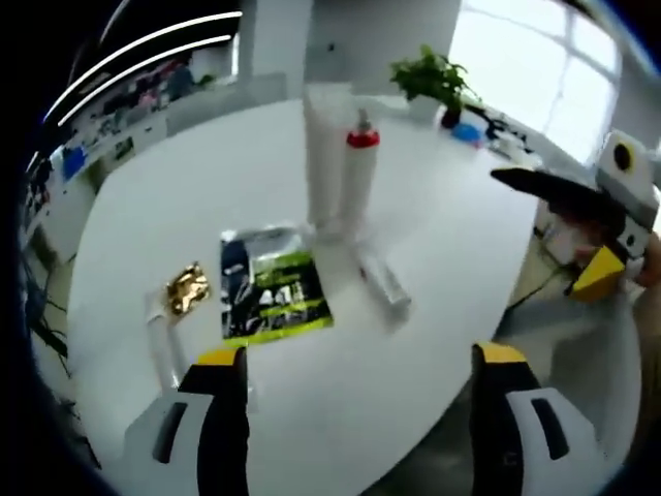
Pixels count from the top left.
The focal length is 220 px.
Operator: between the surface at 348,414 and the gold sachet seen at 187,288 which is further from camera
Robot: The gold sachet seen at 187,288.
Operator: Could you estimate how far the potted plant seen at 434,78 is from the camera?
Robot: 63.9 cm.
Operator: How far from the green-black sachet seen at 271,295 is the silver tube seen at 384,281?
Robot: 11.9 cm.
Operator: Estimate depth: the white tube seen at 323,155.
Robot: 18.8 cm.
Operator: Length of the straight line joining the surface at 347,377 and the surface at 505,300?
Robot: 23.2 cm.
